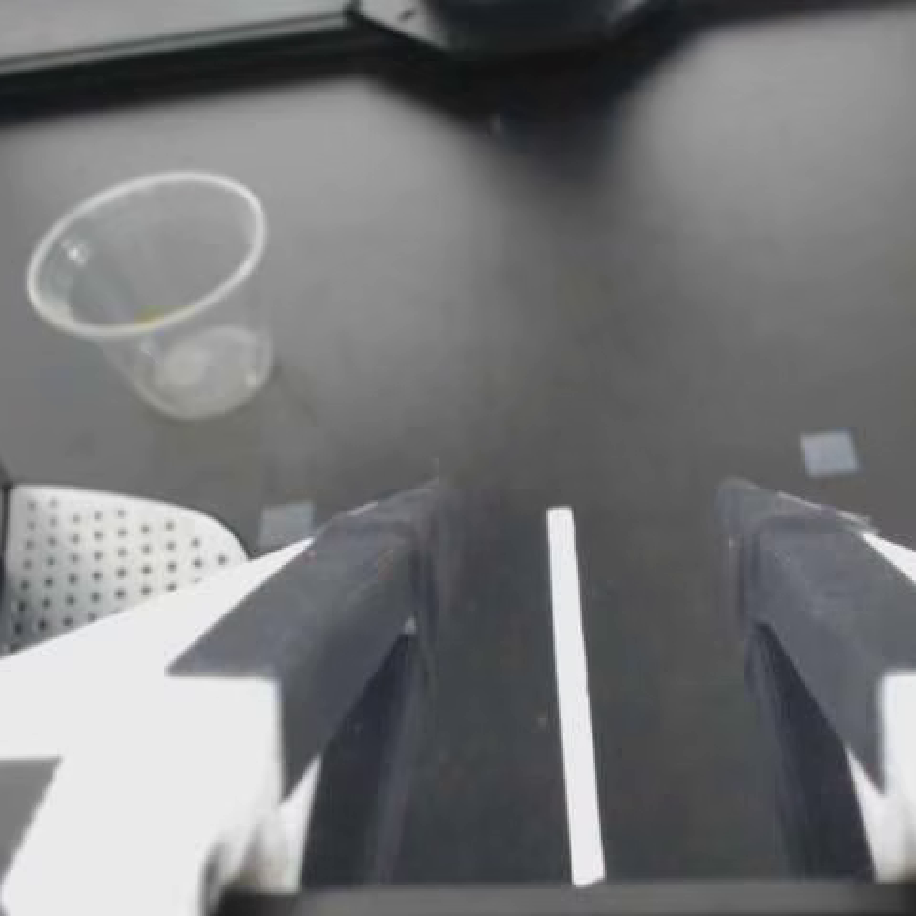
<question>need width of the cup
(Unit: centimetres) Number only.</question>
<answer>8</answer>
